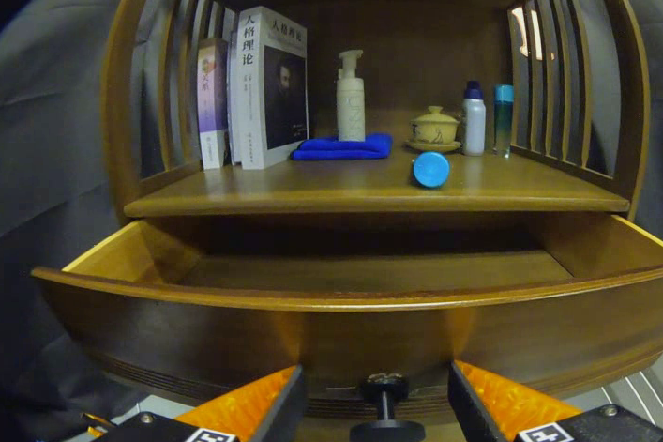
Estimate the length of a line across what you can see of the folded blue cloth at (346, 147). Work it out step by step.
Physical size ~ 13.3 cm
Edges: (296, 150), (390, 145)
Size in pixels = sqrt((390 - 296)**2 + (150 - 145)**2) = 94 px
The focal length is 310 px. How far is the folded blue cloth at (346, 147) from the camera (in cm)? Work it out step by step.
Depth = focal length * physical size / size in pixels = 310 * 13.3 / 94 = 43.9 cm
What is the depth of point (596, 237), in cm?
25.9
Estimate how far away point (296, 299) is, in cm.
12.0
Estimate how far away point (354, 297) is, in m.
0.121
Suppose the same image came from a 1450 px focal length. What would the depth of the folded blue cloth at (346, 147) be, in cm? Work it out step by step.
Depth = focal length * physical size / size in pixels = 1450 * 13.3 / 94 = 205.2 cm
